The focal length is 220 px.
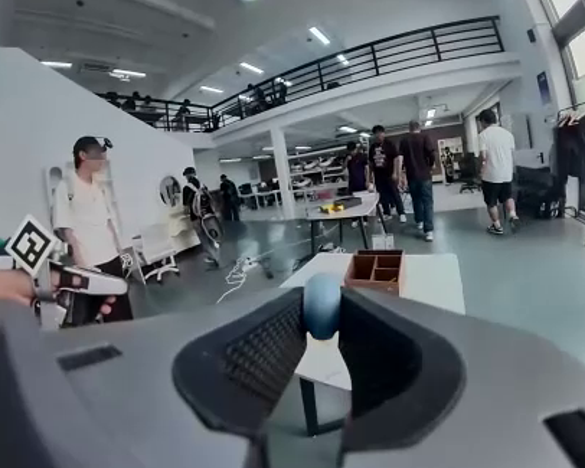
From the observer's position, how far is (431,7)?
7.394 feet

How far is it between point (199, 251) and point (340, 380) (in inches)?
171.71

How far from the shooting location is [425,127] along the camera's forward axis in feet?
17.809

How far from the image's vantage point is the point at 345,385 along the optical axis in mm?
454

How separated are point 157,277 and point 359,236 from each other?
3.135 meters

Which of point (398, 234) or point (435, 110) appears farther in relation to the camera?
point (435, 110)

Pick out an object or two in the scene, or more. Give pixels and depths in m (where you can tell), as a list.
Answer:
- box [376,272]: 0.749 m
- small blue ball [323,307]

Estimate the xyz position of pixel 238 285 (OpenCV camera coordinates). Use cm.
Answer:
(-64.7, 62.6, 267.5)

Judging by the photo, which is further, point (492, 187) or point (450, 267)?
point (492, 187)

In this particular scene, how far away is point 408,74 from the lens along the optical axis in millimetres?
2877

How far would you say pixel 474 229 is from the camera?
2496 millimetres

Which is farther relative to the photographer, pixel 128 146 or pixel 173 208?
pixel 173 208

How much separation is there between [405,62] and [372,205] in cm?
339.8

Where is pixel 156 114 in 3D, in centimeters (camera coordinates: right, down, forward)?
(-398.1, -314.0, 519.9)

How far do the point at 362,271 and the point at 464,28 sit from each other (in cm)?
491.3

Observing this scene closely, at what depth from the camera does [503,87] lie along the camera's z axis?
8.239ft

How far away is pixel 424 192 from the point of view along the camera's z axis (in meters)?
2.738

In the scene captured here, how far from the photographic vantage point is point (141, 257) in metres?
3.114
